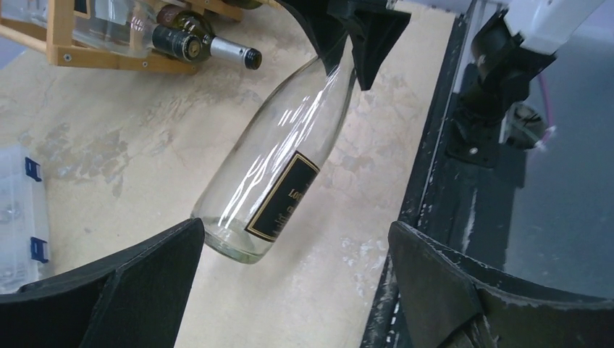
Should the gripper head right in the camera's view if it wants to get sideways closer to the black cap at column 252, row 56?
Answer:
No
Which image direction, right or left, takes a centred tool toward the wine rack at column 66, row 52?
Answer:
Left
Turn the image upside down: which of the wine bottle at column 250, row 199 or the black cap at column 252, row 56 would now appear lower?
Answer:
The black cap
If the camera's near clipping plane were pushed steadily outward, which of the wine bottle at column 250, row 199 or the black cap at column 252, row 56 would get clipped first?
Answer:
The wine bottle
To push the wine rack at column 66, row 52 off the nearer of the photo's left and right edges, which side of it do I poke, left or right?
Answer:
Right
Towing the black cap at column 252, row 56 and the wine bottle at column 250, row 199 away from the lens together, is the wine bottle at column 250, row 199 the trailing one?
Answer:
Yes
